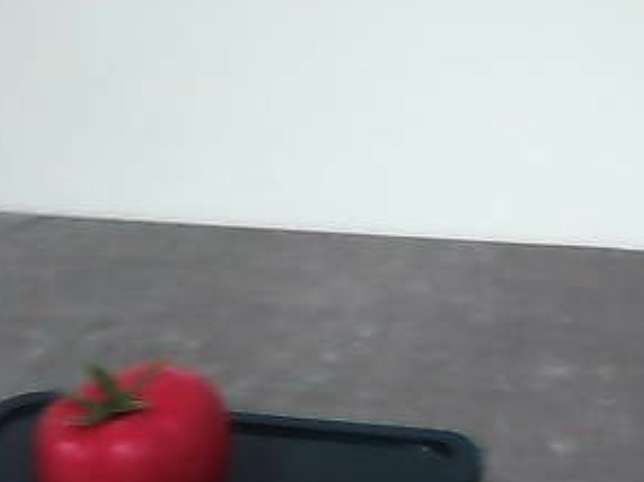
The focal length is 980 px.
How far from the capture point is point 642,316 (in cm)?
61.3

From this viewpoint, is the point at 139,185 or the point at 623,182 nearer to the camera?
the point at 623,182

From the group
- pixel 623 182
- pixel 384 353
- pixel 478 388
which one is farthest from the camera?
pixel 623 182

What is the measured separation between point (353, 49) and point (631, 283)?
0.864 feet

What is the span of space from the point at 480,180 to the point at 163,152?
0.256 m

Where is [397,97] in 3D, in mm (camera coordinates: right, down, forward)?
(56, -106, 735)

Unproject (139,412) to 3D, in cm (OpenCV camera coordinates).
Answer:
(-7.6, 7.3, 42.8)

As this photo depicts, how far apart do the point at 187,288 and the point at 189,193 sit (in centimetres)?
13.0

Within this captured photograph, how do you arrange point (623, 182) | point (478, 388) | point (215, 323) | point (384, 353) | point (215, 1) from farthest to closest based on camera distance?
1. point (215, 1)
2. point (623, 182)
3. point (215, 323)
4. point (384, 353)
5. point (478, 388)

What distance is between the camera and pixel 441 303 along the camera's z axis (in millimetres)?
657

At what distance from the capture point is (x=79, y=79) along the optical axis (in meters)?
0.819

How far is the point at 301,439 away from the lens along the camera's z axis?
510 mm

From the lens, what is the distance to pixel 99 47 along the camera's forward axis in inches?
31.58

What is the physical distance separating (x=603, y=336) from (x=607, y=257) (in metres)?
0.129

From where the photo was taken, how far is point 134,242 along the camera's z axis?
2.651 ft

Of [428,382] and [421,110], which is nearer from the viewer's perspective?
[428,382]

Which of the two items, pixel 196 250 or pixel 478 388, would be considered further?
pixel 196 250

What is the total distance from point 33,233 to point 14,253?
0.043m

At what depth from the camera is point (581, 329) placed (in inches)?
23.66

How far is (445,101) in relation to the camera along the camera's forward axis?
2.374ft

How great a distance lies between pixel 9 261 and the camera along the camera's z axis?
786 mm

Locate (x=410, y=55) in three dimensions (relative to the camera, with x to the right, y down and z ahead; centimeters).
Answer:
(6.4, -13.4, 72.0)

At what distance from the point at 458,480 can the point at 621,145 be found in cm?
33.2
